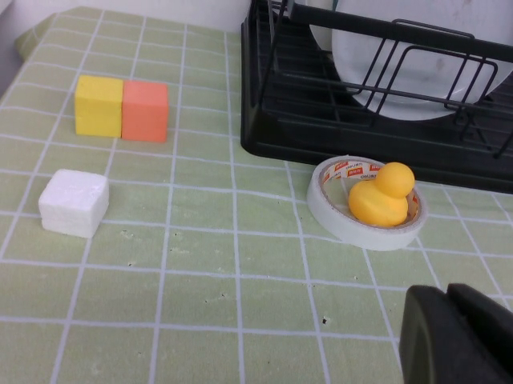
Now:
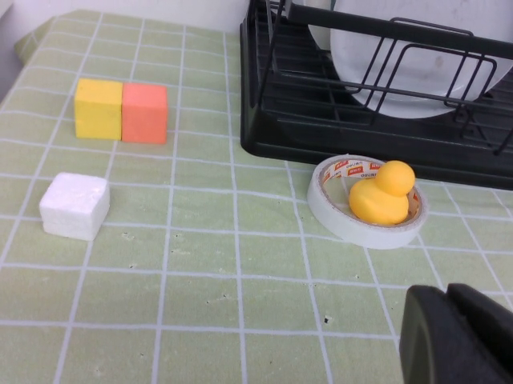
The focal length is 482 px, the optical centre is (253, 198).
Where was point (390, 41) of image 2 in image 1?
[392, 42]
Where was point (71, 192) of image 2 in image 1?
[71, 189]
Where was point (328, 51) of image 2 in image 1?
[329, 52]
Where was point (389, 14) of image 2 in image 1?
[392, 16]
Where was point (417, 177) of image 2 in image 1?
[416, 179]
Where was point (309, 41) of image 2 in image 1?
[311, 41]
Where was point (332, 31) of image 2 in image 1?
[333, 32]
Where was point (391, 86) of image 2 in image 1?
[392, 88]
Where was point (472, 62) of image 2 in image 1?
[473, 65]
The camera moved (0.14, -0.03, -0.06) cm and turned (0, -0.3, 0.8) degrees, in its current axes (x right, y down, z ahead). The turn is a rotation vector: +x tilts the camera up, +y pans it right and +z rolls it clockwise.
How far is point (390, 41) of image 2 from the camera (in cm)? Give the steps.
Match in image 1: (392, 42)
Lens distortion: small
Without the rotation = (392, 42) rotated by (0, 0.3, -0.8) degrees = (393, 40)
Shift in x = 393 − 390 = 3 px, too small to triangulate
Estimated depth ≈ 48.6 cm
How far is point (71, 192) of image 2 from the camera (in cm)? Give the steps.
Match in image 1: (71, 189)
Lens distortion: small
Without the rotation = (71, 189) rotated by (0, 0.3, -0.8) degrees = (74, 192)
Shift in x = 74 − 71 = 3 px, too small to triangulate
Estimated depth ≈ 32.9 cm
